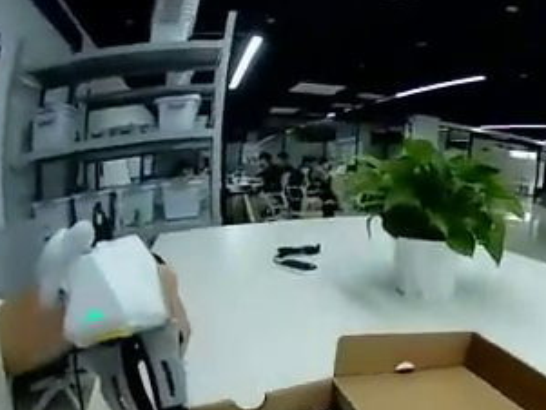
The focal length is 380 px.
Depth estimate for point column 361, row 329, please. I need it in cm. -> 60.0 cm
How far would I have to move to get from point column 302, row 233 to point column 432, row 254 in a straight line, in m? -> 0.835 m
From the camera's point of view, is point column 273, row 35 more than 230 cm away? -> Yes
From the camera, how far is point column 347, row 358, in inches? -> 12.2 in
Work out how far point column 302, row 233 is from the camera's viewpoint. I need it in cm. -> 150.5 cm
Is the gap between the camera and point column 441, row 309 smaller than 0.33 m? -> No
